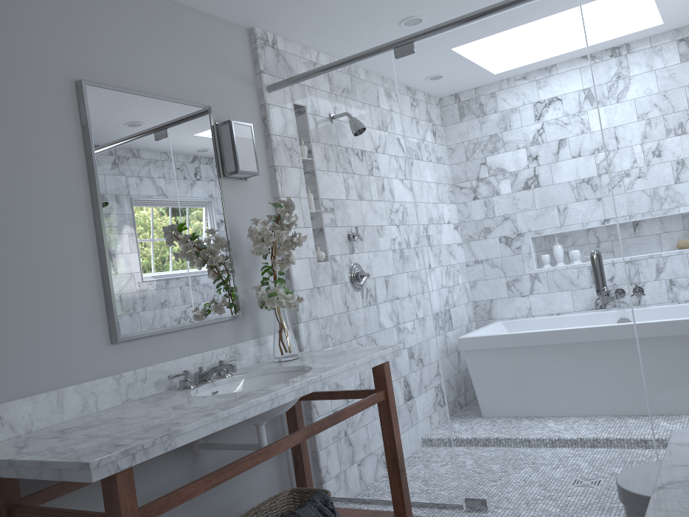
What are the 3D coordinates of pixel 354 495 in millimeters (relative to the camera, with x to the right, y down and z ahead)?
(85, 2043, 5658)

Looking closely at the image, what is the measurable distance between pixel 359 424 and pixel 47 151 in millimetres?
4089

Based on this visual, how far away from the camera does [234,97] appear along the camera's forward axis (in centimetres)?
318

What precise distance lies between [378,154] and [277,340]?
4449 mm

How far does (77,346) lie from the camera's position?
2.25 meters

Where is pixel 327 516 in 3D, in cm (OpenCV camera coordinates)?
(-6, 98, 249)

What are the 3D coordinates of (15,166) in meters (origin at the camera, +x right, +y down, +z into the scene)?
(-1.09, -0.31, 2.15)

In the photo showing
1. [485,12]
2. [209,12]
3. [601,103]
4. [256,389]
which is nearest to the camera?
[256,389]

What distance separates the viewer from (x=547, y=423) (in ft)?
17.7

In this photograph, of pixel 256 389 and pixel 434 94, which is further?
pixel 434 94

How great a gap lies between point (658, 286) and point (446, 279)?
1961mm

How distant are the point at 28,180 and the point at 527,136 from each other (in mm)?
5974

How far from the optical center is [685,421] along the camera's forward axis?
4981 mm

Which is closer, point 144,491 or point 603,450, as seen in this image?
point 144,491

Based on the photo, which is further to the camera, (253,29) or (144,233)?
(253,29)

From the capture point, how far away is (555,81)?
728 cm

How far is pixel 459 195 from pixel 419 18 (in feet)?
13.1

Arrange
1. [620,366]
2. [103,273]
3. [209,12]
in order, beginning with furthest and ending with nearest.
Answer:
[620,366] > [209,12] > [103,273]

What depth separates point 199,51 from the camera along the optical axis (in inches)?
118

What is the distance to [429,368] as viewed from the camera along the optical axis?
6.17 m

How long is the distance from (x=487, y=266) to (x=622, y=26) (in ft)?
9.69

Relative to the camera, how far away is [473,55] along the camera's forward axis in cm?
735

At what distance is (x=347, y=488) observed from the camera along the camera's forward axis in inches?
223
